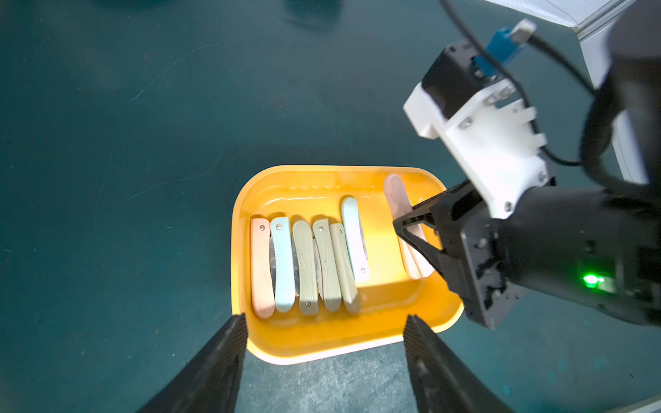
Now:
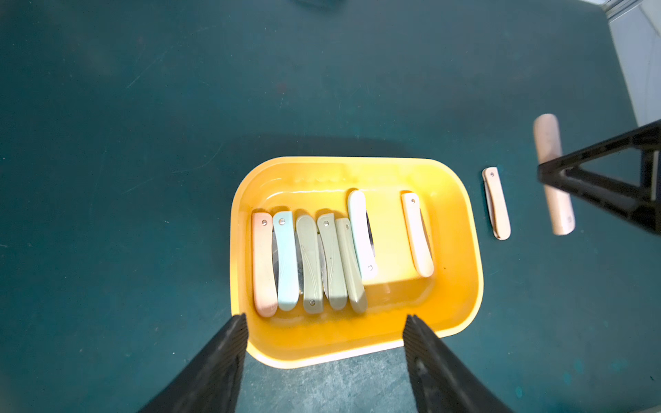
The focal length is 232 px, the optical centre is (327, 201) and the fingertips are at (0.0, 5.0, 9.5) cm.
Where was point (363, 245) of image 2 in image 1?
[356, 249]
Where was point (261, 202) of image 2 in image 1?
[259, 208]
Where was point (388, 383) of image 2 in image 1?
[381, 382]
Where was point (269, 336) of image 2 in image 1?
[266, 336]
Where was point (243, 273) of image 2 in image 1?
[242, 276]
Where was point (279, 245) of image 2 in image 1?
[276, 249]
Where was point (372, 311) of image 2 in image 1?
[365, 312]
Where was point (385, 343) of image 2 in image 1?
[377, 340]
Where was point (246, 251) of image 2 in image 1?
[245, 255]
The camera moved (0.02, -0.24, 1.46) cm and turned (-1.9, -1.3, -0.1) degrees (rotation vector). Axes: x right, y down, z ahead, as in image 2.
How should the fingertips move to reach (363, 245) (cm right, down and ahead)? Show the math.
Same point in image 1: (356, 249)
Lens distortion: small
With the camera's turn undone = (356, 249) rotated by (1.9, 1.3, 0.1) degrees = (361, 241)
Parallax in y = 241 - 245 = -4 px, too small to triangulate
Depth by eye ~ 26.6 cm
Right of the camera ~ 4.2 cm
Down from the camera ~ 4.7 cm
Offset = (right, down, depth) - fingertips = (4.2, 4.7, 26.6) - (0.0, 5.0, 9.5) = (4.2, -0.3, 17.1) cm
Is that point where the fingertips would close? no
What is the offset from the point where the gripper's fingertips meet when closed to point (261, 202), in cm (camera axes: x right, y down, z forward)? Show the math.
Same point in image 1: (259, 208)
Lens distortion: small
With the camera's turn undone = (259, 208) rotated by (1.9, 1.3, 0.1) degrees = (265, 200)
Parallax in x = 265 - 261 = 4 px, too small to triangulate
Depth by eye ~ 24.9 cm
Right of the camera = (x - centre x) * depth / focal length = (261 - 327) * 24.9 / 232 = -7.1 cm
Down from the camera = (y - centre y) * depth / focal length = (202 - 201) * 24.9 / 232 = 0.1 cm
Offset = (right, down, depth) - fingertips = (-7.1, 0.1, 24.9) - (0.0, 5.0, 9.5) = (-7.1, -4.9, 15.4) cm
Is that point where the fingertips would close? no
